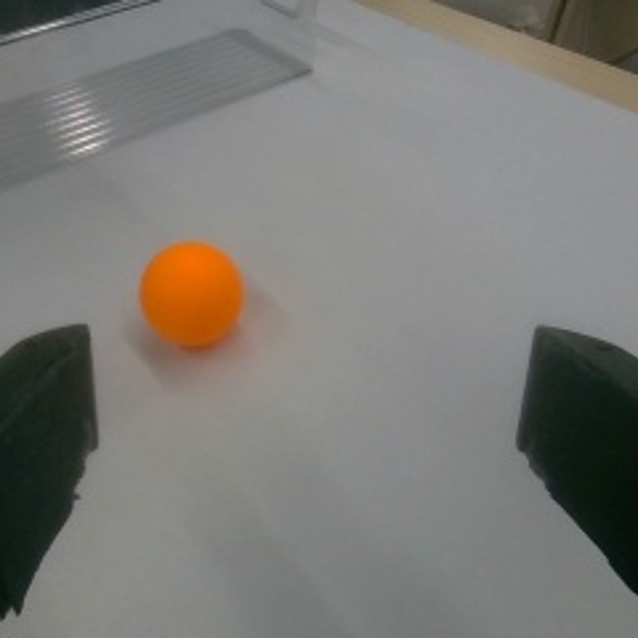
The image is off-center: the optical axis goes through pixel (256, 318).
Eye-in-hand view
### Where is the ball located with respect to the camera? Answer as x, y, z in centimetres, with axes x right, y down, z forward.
(-2.4, -1.0, 21.1)

